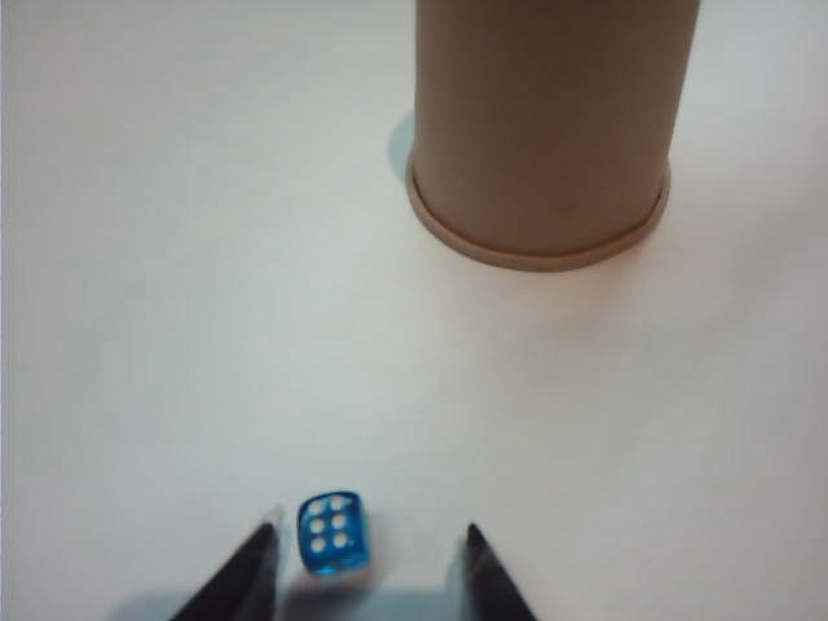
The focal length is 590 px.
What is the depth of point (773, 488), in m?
0.114
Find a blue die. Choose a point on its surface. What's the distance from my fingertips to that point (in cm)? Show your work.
Where the fingertips would meet: at (367, 547), depth ≈ 9.5 cm
Blue die: at (331, 527), depth ≈ 10.4 cm
Forward = object depth − fingertip depth = 10.4 − 9.5 = 0.9 cm
Right of the fingertips ≈ -0.7 cm
Down from the fingertips ≈ 0.0 cm
Straight-line distance = √(forward² + right² + down²) = √(0.9² + (-0.7)² + 0.0²) = 1.1 cm
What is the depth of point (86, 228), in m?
0.167
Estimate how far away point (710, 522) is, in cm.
11.1
